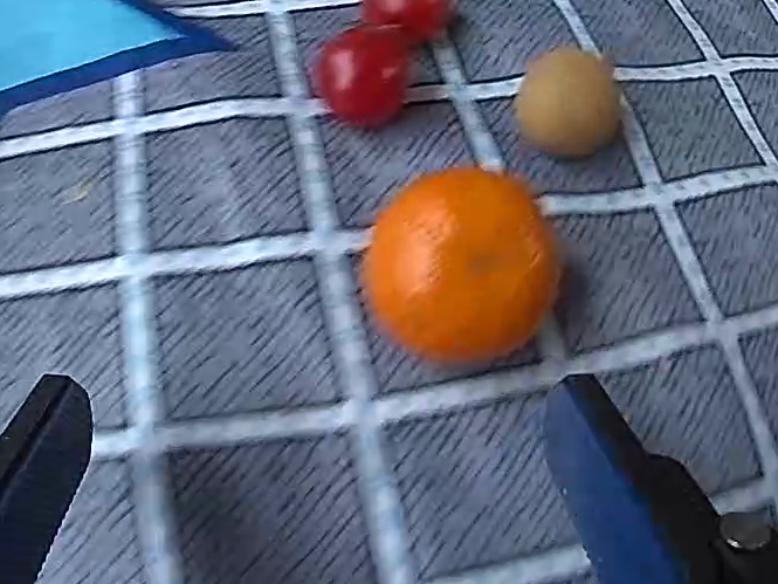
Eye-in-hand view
What gripper opening do I need for the orange at column 460, row 274?

36 millimeters

From where the camera stands, is the red tomato at column 363, row 68 or the orange at column 460, row 274 closer?

the orange

Measured side to side, is the red tomato at column 363, row 68 larger than 10 millimeters?

yep

From the camera, how far is the tan fruit at column 570, row 94?

157 millimeters

Length of the straight line joining the orange at column 460, row 274 and the tan fruit at column 570, row 94?

60 millimeters

